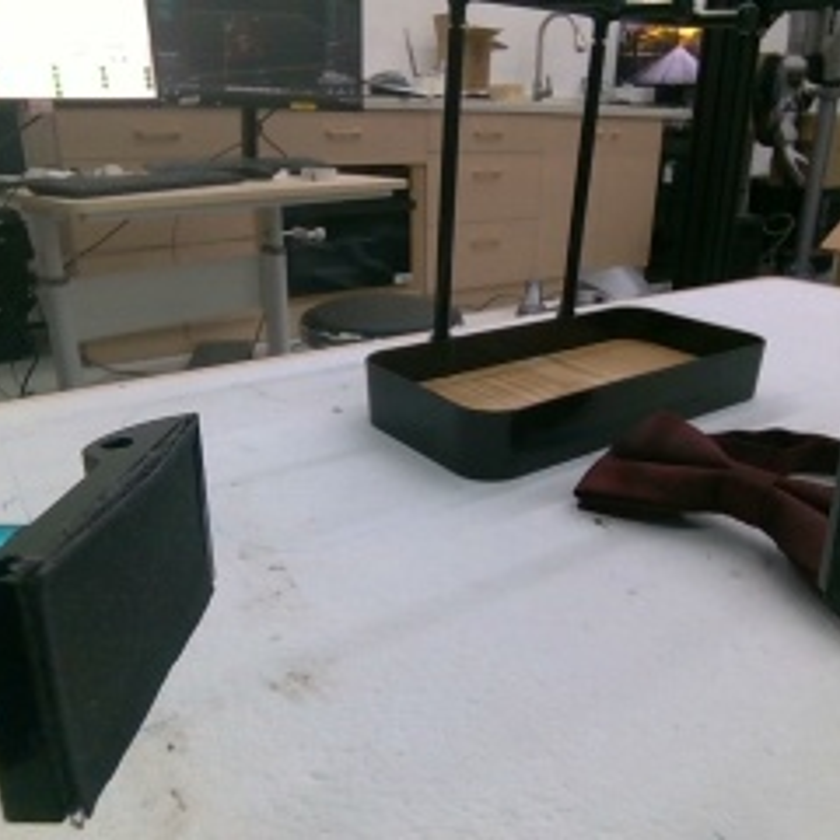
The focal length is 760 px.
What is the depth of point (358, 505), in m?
0.285
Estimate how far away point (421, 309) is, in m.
1.496
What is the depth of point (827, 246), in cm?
212.2
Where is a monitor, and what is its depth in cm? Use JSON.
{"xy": [246, 54], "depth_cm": 178.0}
